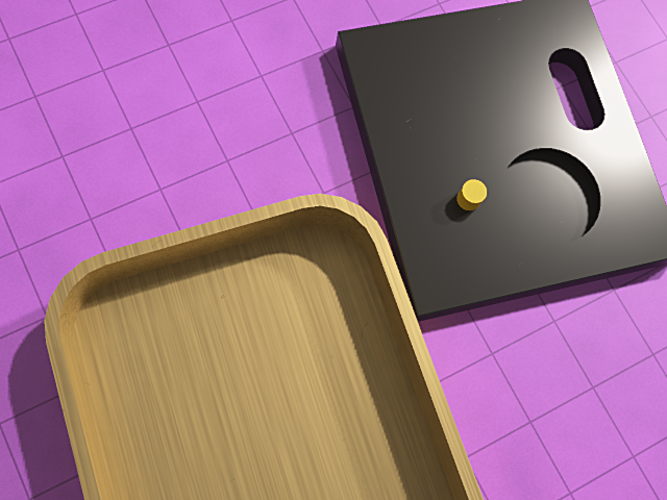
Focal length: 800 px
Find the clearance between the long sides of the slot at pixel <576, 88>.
Approximately 1.7 cm.
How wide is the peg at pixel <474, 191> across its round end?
Approximately 1.0 cm.
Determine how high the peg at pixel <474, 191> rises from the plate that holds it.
Approximately 0.9 cm.
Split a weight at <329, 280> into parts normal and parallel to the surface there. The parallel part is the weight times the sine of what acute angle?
Approximately 0°.
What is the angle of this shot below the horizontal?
Approximately 72°.
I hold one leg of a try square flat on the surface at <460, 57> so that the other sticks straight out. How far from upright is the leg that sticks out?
Approximately 0°.
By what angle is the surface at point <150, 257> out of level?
Approximately 89°.
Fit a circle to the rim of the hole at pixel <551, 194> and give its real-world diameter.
Approximately 4.1 cm.
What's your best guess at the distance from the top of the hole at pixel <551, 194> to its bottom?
Approximately 0.6 cm.
